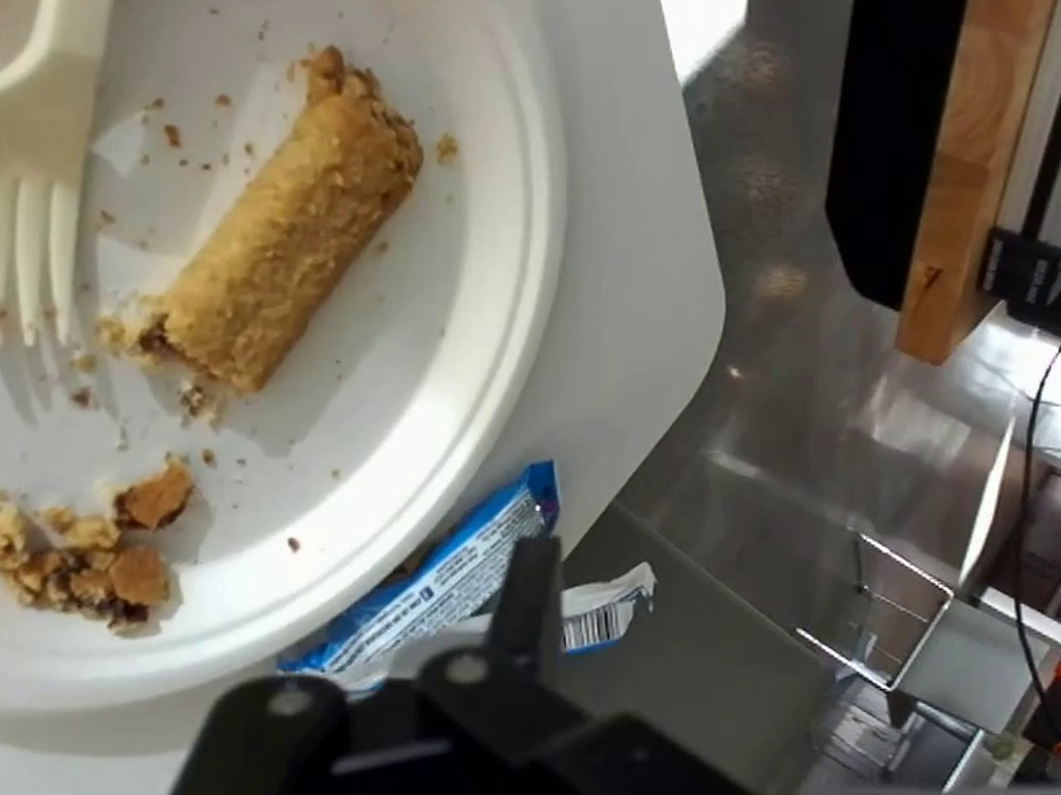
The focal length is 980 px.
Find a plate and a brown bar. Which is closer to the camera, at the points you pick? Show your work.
Plate: at (514, 237), depth ~ 30.6 cm
Brown bar: at (286, 237), depth ~ 23.9 cm
Comparison: 23.9 < 30.6
Closer to the camera: brown bar
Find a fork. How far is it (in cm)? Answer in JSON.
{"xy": [34, 137], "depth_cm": 19.2}
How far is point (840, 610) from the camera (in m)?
3.831
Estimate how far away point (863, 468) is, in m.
3.274
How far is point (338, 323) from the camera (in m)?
0.281
